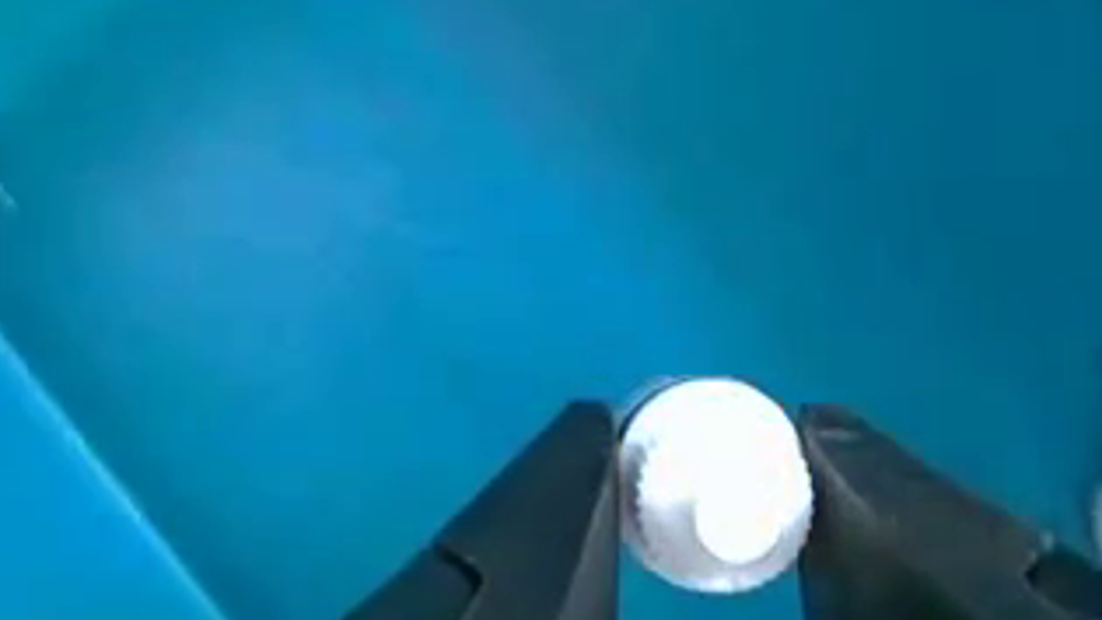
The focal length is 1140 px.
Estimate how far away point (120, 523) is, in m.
0.167
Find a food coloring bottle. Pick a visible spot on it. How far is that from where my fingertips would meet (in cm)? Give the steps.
Where the fingertips would meet: at (714, 446), depth: about 10.9 cm
Food coloring bottle: at (715, 478), depth: about 9.2 cm
Ahead = object depth - fingertip depth = 9.2 - 10.9 = -1.7 cm
Right of the fingertips: about -0.2 cm
Down from the fingertips: about 0.0 cm
Total distance = sqrt(ahead^2 + right^2 + down^2) = sqrt((-1.7)^2 + (-0.2)^2 + 0.0^2) = 1.7 cm
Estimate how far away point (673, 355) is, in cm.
16.6
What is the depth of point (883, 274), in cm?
16.5
